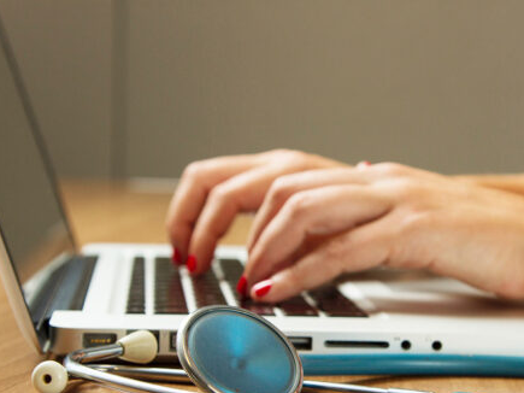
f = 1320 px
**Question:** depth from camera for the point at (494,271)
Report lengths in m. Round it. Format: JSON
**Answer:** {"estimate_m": 0.60}

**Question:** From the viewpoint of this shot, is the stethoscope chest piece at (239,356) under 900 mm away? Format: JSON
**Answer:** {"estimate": true}

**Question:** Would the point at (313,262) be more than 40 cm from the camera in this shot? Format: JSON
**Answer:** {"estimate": true}

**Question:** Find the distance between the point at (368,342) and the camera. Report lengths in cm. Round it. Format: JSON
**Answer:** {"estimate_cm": 53}

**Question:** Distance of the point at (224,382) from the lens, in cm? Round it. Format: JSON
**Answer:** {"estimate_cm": 45}

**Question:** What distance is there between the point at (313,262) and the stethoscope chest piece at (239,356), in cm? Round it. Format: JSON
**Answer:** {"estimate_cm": 15}

